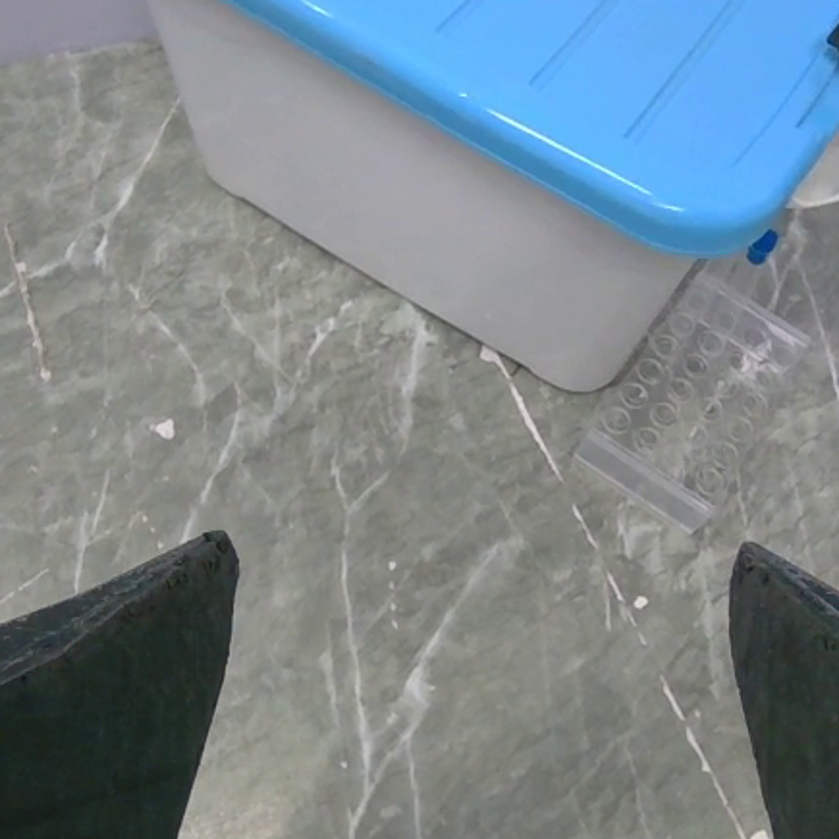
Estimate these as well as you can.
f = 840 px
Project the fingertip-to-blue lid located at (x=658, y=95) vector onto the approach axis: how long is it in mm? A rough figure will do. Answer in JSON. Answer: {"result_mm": 232}
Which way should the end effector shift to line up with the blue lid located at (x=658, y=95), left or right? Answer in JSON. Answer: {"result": "right"}
